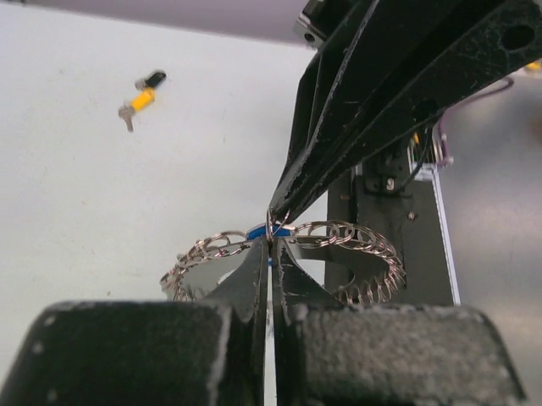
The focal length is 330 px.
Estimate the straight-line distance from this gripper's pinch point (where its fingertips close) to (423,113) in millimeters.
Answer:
82

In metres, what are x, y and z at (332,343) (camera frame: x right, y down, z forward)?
(0.006, 0.014, 0.032)

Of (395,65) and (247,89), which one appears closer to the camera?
(395,65)

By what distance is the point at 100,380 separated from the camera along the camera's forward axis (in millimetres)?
30

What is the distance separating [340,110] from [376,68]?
0.02 m

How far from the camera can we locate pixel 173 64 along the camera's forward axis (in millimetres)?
593

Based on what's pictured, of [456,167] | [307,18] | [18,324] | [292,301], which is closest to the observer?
[292,301]

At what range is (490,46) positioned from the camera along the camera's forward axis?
99 millimetres

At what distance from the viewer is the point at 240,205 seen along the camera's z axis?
45.4 cm

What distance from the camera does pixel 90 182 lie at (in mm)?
453

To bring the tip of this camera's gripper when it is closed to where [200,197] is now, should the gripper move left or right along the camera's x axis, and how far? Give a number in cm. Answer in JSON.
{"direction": "left", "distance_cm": 9.9}

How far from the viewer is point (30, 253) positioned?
1.299ft

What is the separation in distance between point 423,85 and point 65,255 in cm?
42.8

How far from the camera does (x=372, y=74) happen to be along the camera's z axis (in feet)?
0.39

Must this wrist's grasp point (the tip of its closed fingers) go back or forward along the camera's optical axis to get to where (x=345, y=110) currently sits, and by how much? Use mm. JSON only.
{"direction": "back", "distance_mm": 21}

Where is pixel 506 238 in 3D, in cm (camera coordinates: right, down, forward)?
(32.4, 4.5, 45.8)

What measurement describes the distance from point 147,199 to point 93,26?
425mm

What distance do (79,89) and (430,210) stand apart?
23.10 inches

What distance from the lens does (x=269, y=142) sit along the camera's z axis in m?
0.52

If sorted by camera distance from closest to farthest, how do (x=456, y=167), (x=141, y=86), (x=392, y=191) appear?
(x=392, y=191) → (x=456, y=167) → (x=141, y=86)

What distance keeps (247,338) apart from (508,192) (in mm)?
583

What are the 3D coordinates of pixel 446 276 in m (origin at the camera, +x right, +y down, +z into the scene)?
(0.220, 0.090, 0.418)

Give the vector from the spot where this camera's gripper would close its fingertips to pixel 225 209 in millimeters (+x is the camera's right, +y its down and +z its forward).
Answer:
(-64, -13, 300)

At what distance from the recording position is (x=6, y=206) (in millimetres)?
424

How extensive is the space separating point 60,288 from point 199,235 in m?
0.17

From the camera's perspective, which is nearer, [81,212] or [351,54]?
[351,54]
